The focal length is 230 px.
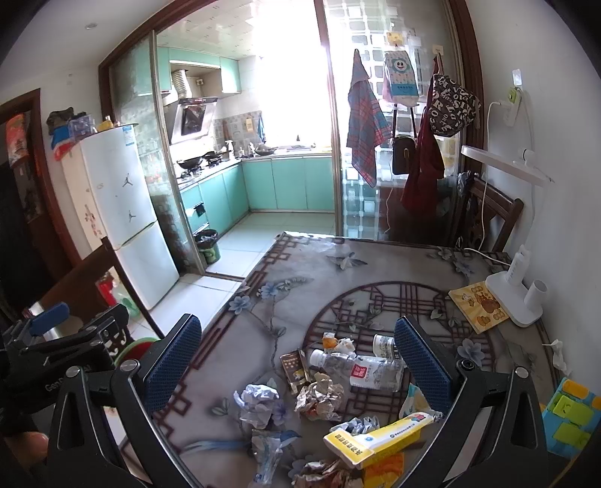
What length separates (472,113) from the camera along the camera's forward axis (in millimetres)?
641

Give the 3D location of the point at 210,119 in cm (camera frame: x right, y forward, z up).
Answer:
(-113.3, 257.8, 167.7)

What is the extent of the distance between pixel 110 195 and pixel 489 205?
83.58 inches

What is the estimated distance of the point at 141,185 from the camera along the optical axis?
4.708ft

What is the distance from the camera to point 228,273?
196.8 centimetres

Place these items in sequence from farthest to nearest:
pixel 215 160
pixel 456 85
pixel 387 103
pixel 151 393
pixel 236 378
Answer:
pixel 215 160 > pixel 387 103 > pixel 456 85 > pixel 236 378 > pixel 151 393

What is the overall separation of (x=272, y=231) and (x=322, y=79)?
6.760 feet

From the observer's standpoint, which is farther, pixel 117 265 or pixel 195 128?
pixel 195 128

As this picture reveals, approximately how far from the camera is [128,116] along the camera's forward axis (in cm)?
134.8

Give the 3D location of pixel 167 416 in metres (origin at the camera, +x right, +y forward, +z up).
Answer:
(-0.244, 0.295, -0.323)

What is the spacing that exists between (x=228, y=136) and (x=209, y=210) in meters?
1.56

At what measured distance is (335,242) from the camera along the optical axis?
785mm

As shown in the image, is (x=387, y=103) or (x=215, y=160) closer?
(x=387, y=103)

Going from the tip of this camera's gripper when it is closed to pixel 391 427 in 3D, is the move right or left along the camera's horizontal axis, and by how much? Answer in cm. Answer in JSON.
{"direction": "right", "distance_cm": 12.3}

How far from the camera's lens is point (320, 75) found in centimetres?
234.4

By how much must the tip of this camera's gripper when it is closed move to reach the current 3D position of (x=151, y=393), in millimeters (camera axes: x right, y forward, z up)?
(-56, -67, -20)

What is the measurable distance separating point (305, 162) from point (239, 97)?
1560mm

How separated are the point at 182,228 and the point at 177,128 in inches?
49.74

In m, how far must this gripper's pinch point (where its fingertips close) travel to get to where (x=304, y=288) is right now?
0.47

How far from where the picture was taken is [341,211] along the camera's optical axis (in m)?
1.28

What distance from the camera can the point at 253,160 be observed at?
271.9cm

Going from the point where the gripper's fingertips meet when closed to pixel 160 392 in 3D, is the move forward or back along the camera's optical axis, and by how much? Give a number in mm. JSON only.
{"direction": "back", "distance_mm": 61}

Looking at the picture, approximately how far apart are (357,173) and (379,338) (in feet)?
3.13

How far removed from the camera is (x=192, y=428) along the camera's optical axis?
11.13 inches

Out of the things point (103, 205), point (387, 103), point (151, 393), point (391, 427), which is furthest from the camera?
point (103, 205)

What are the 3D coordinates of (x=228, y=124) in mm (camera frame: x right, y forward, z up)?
(-1034, 3078, 1877)

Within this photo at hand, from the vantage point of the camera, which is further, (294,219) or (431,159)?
(294,219)
